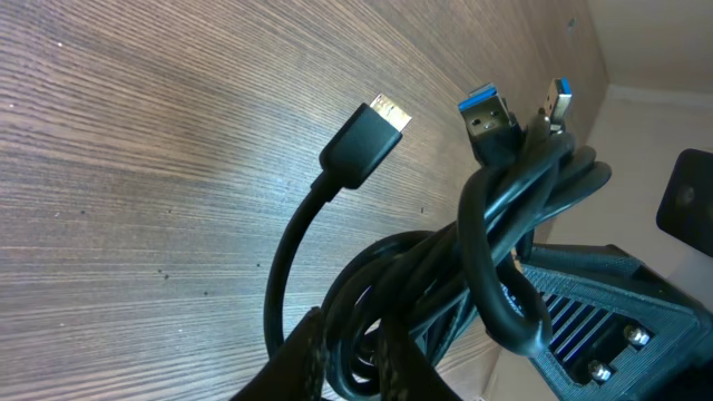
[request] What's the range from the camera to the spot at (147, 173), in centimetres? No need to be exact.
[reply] approx. 20 centimetres
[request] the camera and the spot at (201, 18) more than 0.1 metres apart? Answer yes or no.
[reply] yes
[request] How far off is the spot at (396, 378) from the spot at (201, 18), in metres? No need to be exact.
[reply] approx. 0.20 metres
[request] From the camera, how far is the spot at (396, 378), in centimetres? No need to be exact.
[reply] approx. 6 centimetres
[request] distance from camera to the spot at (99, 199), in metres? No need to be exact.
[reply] approx. 0.19 metres
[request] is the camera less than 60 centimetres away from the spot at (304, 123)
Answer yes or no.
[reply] yes
